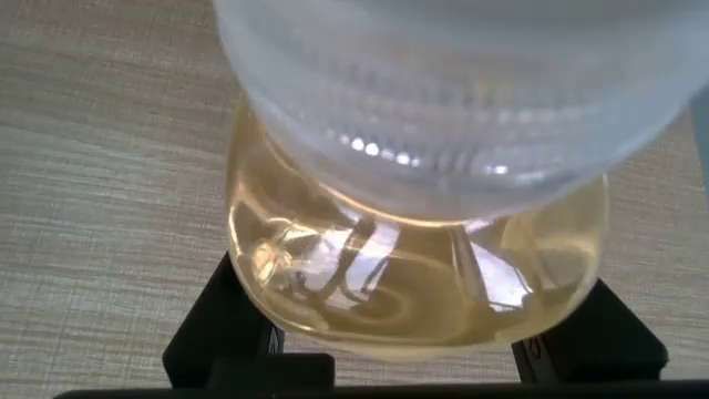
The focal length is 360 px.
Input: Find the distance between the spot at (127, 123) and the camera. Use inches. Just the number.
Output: 7.9
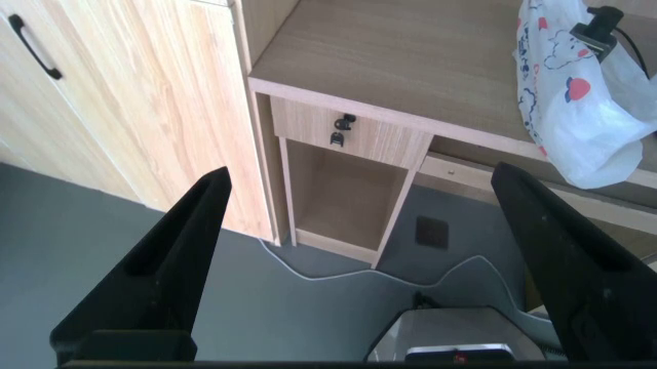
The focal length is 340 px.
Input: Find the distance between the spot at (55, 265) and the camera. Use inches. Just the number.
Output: 39.7
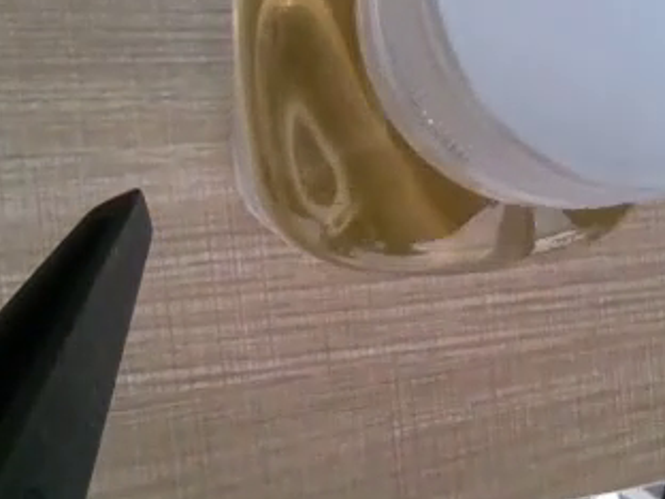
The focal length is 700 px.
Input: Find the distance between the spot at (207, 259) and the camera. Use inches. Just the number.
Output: 9.2
